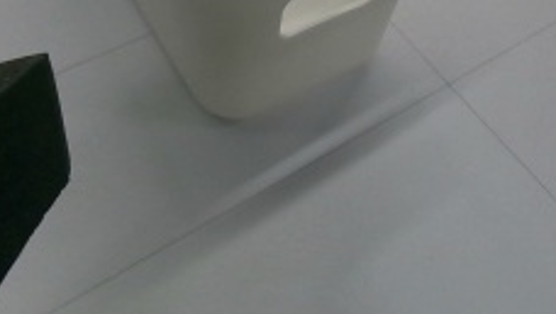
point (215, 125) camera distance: 21.9 cm.
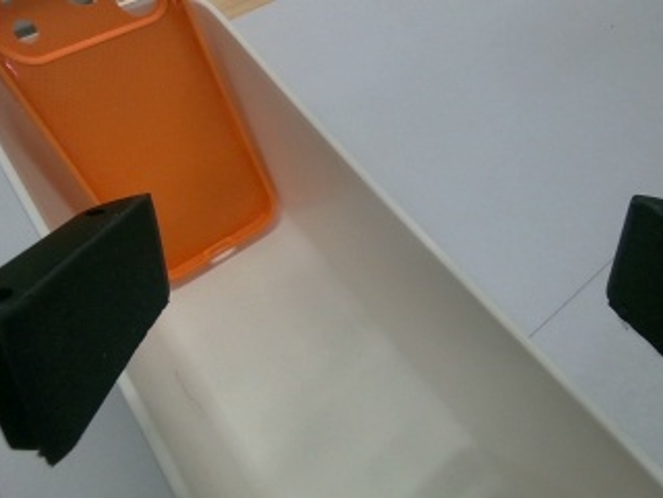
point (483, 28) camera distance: 33.4 cm.
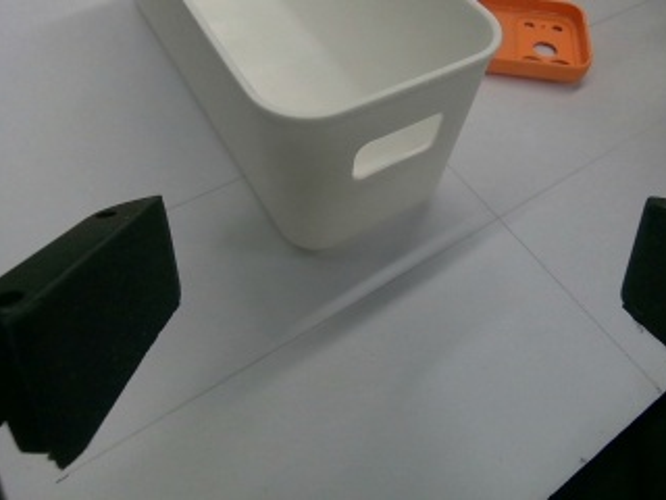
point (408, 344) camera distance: 19.6 cm.
